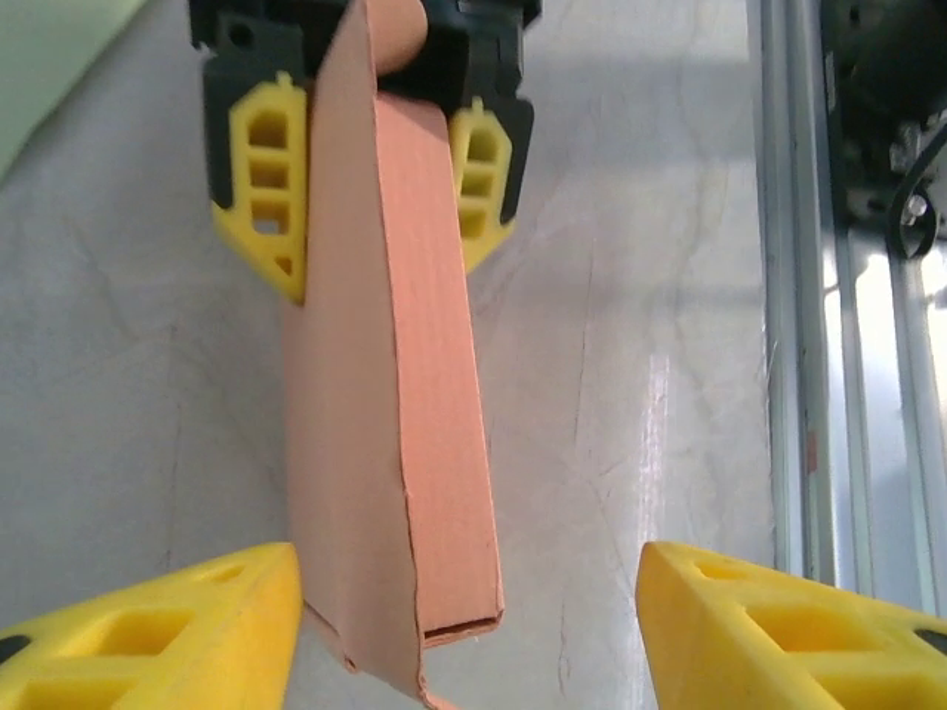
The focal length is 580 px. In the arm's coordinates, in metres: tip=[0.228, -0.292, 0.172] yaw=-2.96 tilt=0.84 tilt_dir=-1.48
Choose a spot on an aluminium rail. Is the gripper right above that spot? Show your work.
Aluminium rail: pixel (844, 298)
Where the gripper would land: (432, 584)
Gap right in the picture ≈ 0.214 m
Gap up in the picture ≈ 0.138 m
Picture right, in the arm's axes = (cos(yaw), sin(yaw)) = (cos(-2.96), sin(-2.96)) = (-0.984, -0.181)
Picture up, in the arm's axes = (-sin(yaw), cos(yaw)) = (0.181, -0.984)
Move = gap right · picture right + gap up · picture up = 0.214 · (-0.984, -0.181) + 0.138 · (0.181, -0.984) = (-0.186, -0.175) m
New position = tip + move = (0.228, -0.292) + (-0.186, -0.175) = (0.042, -0.467) m
Distance to move = √((-0.186)² + (-0.175)²) = 0.255 m
Lined up (within 0.02 m)? 0.255 ≥ 0.02, so no
